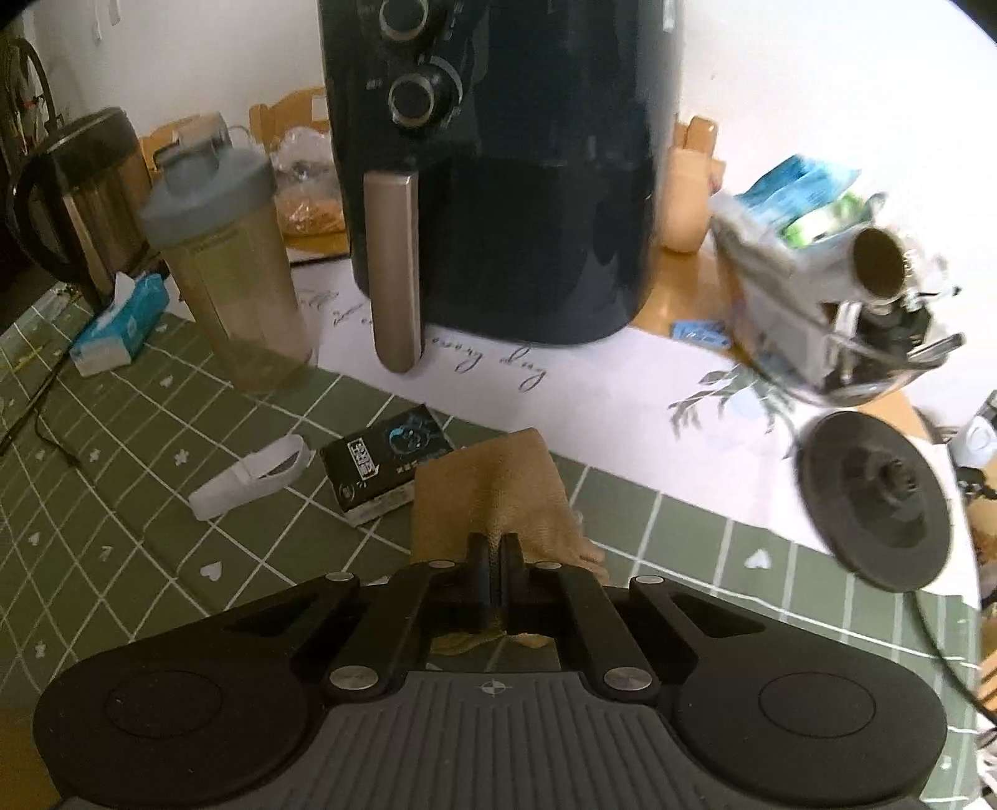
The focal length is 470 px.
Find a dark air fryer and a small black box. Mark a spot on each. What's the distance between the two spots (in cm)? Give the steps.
Dark air fryer: pixel (506, 133), depth ~ 22.3 cm
Small black box: pixel (372, 465), depth ~ 25.5 cm
Offset across the image ~ 20.0 cm
Depth offset = 25.5 - 22.3 = 3.2 cm
Distance = sqrt(offset across the image**2 + depth offset**2) = sqrt(20.0**2 + 3.2**2) = 20.3 cm
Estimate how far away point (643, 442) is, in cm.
29.3
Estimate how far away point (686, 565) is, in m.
0.237
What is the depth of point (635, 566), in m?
0.239
